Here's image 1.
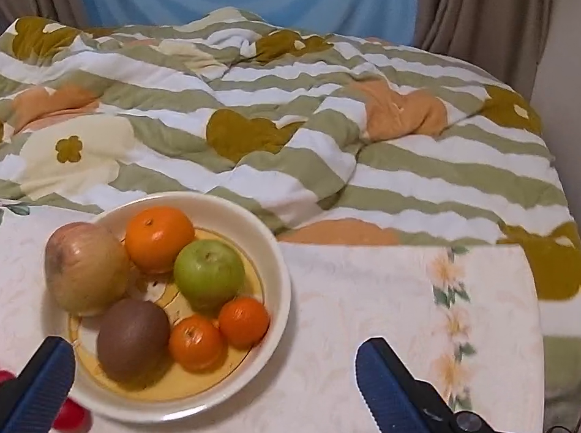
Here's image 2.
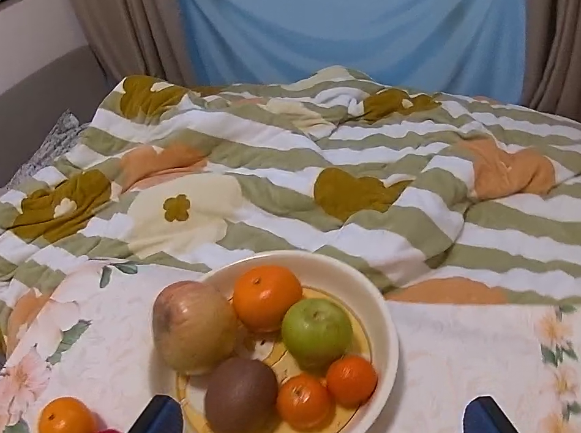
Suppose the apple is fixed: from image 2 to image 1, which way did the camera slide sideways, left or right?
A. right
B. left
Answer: A. right
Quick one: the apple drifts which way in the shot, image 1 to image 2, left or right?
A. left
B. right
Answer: B. right
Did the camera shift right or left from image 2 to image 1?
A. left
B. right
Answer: B. right
